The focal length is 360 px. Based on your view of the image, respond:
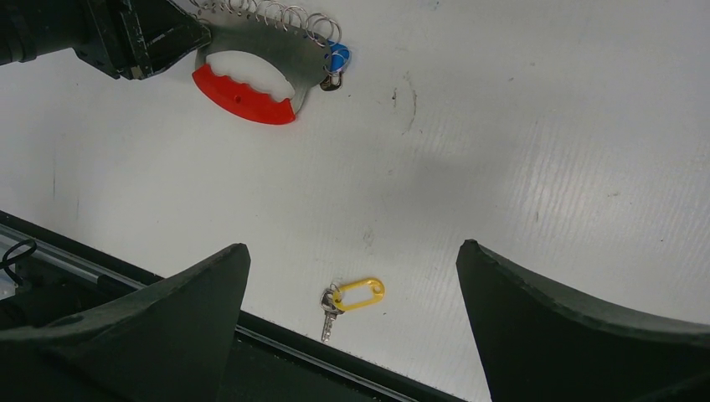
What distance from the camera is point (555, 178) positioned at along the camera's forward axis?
0.844 ft

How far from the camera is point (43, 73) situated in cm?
40.8

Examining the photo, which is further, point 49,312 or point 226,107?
point 49,312

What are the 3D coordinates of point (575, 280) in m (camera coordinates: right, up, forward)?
(0.161, -0.056, 0.263)

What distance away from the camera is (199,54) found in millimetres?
337

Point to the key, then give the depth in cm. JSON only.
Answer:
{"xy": [352, 297], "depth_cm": 32.2}

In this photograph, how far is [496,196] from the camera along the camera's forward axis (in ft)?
0.892

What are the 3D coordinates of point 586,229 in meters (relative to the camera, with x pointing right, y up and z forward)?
(0.164, -0.018, 0.255)

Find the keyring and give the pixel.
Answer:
[337, 59]

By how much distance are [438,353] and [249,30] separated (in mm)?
324

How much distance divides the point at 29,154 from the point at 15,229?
0.109 metres

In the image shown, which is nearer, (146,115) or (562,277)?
(562,277)

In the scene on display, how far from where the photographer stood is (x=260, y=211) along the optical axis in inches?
13.43

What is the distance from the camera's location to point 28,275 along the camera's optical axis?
1.523 ft

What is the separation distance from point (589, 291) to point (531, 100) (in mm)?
144

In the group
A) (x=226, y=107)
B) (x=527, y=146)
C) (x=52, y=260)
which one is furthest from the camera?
(x=52, y=260)

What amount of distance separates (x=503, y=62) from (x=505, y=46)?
11mm

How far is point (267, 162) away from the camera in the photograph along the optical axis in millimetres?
331

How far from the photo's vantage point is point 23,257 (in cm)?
46.5
